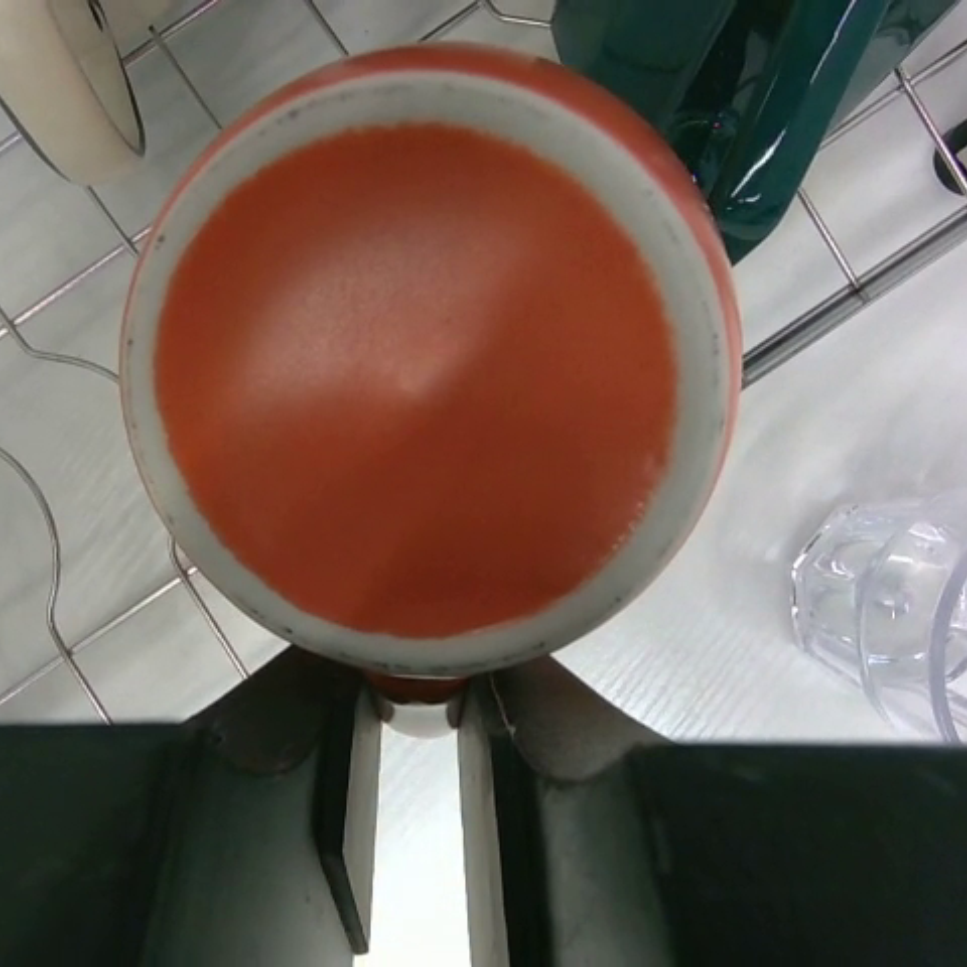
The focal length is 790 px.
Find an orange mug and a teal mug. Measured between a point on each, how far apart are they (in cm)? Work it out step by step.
Orange mug: at (432, 327), depth ≈ 7.2 cm
Teal mug: at (746, 81), depth ≈ 14.9 cm
Difference across the image ≈ 8.8 cm
Depth difference = 14.9 − 7.2 = 7.7 cm
Total distance = √(difference across the image² + depth difference²) = √(8.8² + 7.7²) = 11.7 cm
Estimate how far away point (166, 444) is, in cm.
8.0
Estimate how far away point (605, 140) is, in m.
0.069
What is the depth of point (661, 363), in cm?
7.2
